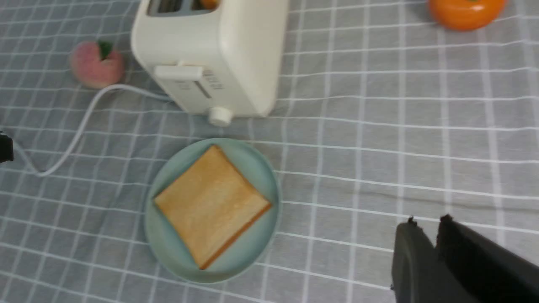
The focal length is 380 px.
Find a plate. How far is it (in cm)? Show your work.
Location: (244, 251)
Edges: (160, 262), (265, 158)
Apparent size = √((265 - 160)² + (262 - 158)²) = 148 px
Physical size ≈ 18.3 cm
Distance = focal length × physical size / apparent size = 380 × 18.3 / 148 = 47.0 cm
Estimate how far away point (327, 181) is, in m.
0.477
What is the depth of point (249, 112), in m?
0.503
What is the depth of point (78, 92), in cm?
66.9
